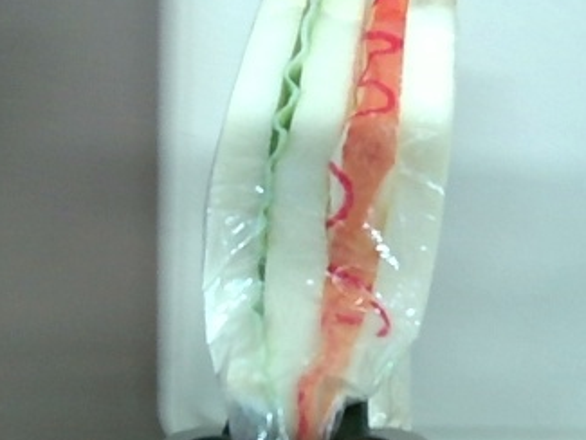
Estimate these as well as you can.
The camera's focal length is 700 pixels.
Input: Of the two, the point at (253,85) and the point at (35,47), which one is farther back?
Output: The point at (35,47).
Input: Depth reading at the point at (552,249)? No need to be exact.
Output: 33 cm.
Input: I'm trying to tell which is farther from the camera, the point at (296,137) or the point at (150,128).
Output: The point at (150,128).
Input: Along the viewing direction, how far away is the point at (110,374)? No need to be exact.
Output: 35 cm.
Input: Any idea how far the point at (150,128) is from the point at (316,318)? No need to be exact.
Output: 20 cm.
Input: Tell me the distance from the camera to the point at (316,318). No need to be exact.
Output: 13 cm.
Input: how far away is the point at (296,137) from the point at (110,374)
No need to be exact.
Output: 24 cm.
